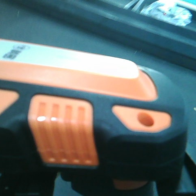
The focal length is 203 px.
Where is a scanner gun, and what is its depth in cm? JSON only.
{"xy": [75, 114], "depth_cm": 6.0}
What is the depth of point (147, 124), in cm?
6.3
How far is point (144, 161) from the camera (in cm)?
6.3
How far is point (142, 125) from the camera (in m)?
0.062
